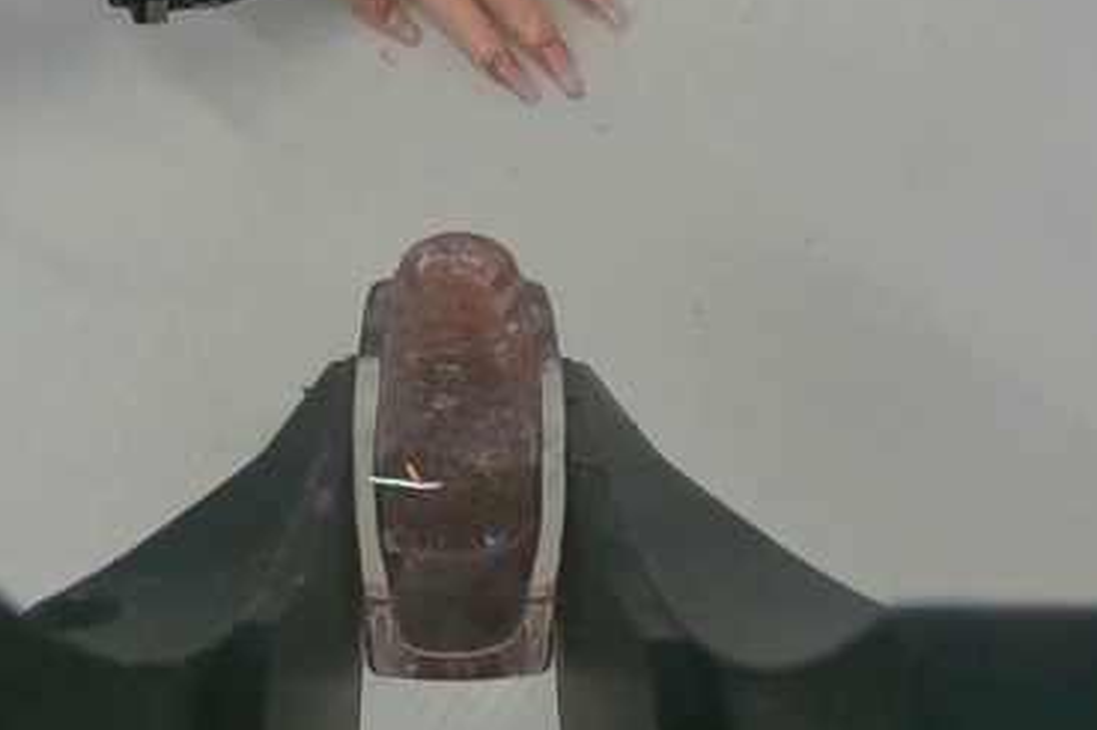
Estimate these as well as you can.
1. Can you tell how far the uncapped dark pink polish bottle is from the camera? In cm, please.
11.1 cm
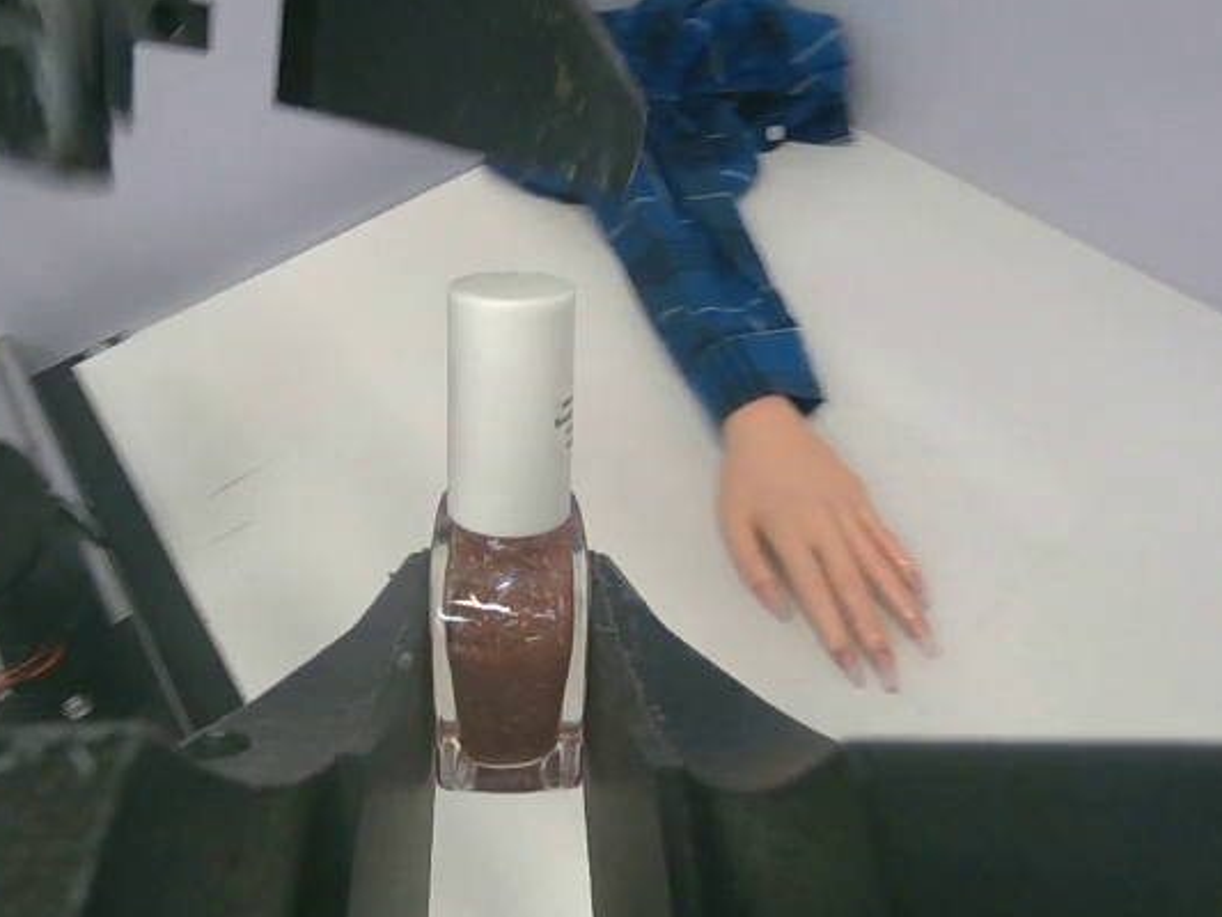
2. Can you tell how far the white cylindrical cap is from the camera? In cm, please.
11.1 cm
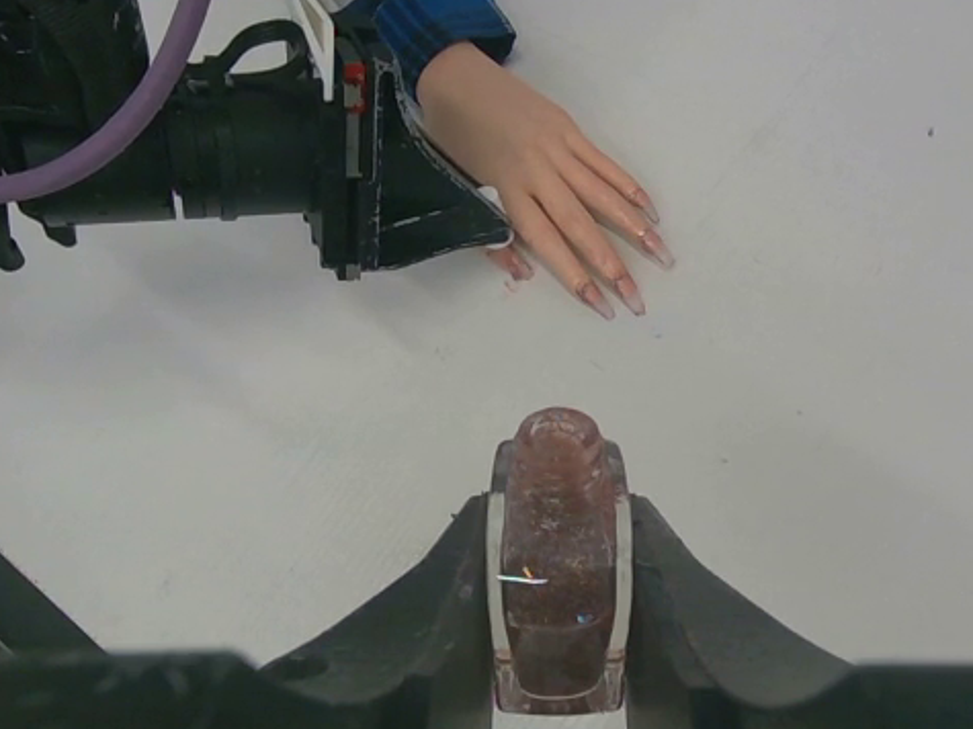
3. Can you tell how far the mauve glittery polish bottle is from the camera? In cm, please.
11.2 cm
